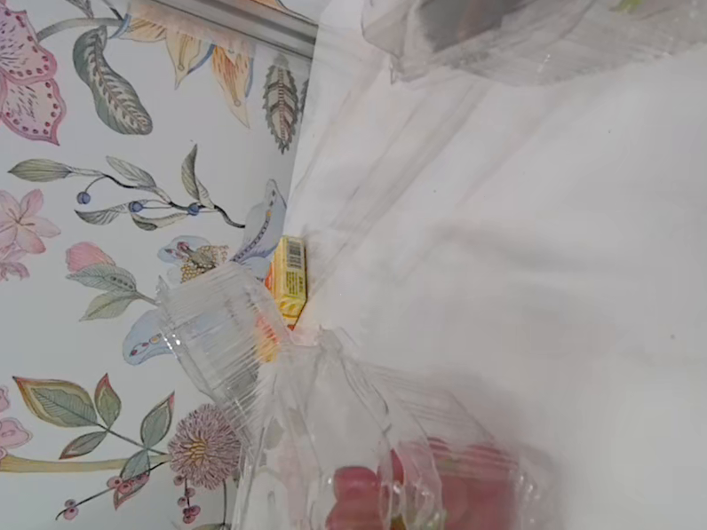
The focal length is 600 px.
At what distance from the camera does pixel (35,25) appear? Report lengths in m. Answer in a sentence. That's 0.660 meters.
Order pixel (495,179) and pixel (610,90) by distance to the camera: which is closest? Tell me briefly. Looks like pixel (610,90).
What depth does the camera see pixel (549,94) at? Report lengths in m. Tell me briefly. Somewhere near 0.228 meters.
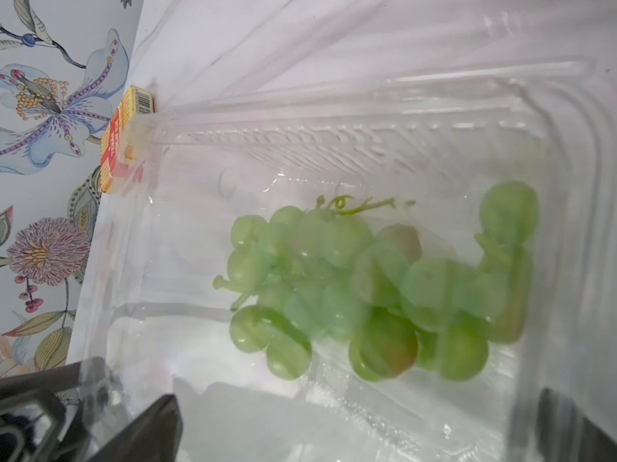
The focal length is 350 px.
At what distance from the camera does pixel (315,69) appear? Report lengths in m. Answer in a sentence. That's 0.195 meters.
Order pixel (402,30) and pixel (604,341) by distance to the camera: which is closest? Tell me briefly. Looks like pixel (604,341).
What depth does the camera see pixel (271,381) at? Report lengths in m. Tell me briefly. Somewhere near 0.195 meters.
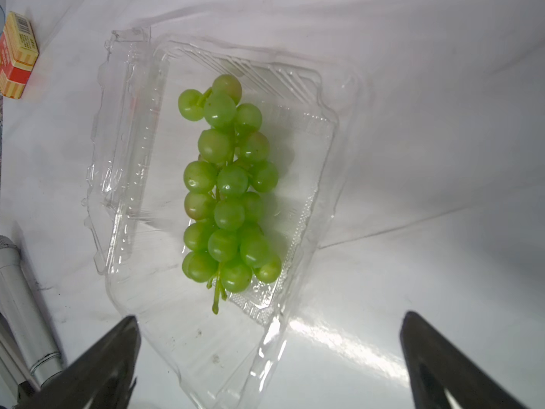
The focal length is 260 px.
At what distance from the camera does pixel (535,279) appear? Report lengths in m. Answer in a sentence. That's 0.117 meters.
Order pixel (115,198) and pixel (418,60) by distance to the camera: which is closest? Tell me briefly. Looks like pixel (418,60).
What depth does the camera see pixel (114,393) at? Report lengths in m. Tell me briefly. Somewhere near 0.085 meters.
